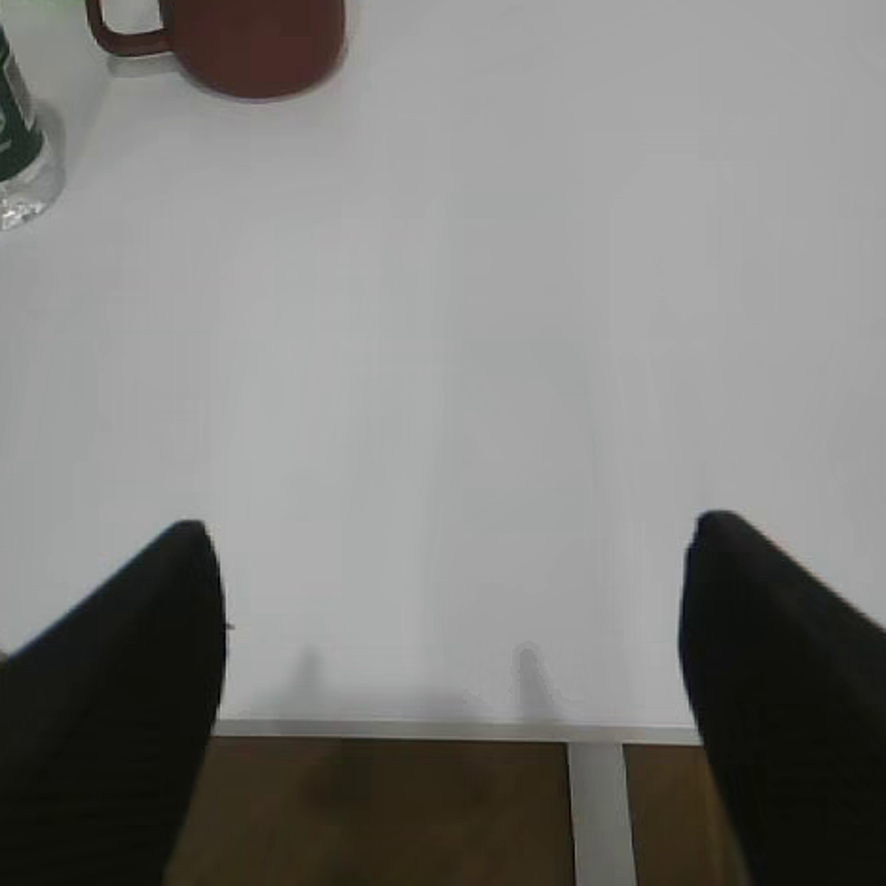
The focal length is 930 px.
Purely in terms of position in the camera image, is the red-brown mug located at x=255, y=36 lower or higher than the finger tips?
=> The red-brown mug located at x=255, y=36 is higher in the camera image.
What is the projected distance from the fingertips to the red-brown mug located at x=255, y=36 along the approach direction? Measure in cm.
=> 33.9 centimetres or so.
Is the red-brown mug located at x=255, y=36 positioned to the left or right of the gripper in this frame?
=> That's left.
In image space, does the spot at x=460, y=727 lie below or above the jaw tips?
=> In the image, the spot at x=460, y=727 is below the jaw tips.
